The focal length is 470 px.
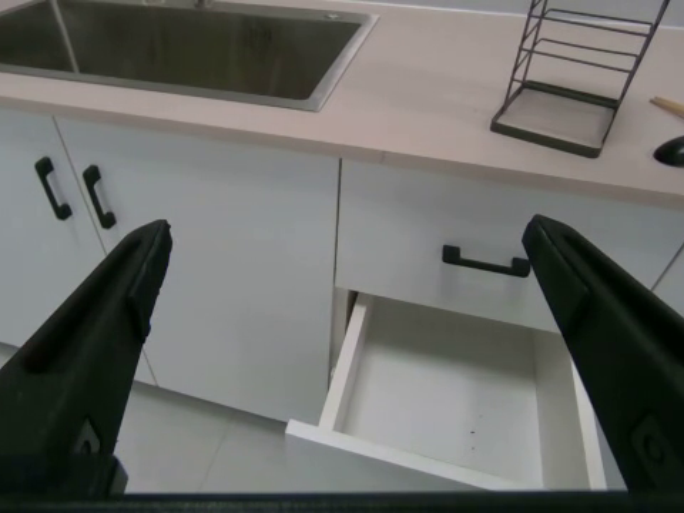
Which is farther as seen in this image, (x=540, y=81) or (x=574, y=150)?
(x=540, y=81)

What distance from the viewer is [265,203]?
58.7cm

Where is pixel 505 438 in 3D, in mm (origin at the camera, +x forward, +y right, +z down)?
(691, 236, 265)

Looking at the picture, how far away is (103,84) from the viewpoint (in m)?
0.598

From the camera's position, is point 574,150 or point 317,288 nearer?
point 574,150

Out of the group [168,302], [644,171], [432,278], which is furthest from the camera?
[168,302]

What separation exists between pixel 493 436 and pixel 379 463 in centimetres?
27.7

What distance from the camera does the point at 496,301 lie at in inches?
24.03

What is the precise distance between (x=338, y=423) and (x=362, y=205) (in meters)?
0.277

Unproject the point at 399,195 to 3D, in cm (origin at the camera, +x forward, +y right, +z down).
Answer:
(54.0, 6.4, -6.8)

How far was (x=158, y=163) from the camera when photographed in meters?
0.586

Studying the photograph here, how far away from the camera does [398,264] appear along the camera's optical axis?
0.605 m

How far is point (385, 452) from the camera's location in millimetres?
491

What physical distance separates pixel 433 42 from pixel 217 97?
383 millimetres

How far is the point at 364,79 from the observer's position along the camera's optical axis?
25.36 inches

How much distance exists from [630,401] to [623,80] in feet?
2.427

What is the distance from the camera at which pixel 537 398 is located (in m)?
0.736

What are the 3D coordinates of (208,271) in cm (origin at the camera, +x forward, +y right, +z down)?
(69.4, -20.1, 2.3)

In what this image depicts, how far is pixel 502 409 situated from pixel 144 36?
0.946 metres

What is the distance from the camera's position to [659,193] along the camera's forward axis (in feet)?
1.511

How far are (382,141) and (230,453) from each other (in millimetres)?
766

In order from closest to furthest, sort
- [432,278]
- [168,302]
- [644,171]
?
[644,171], [432,278], [168,302]
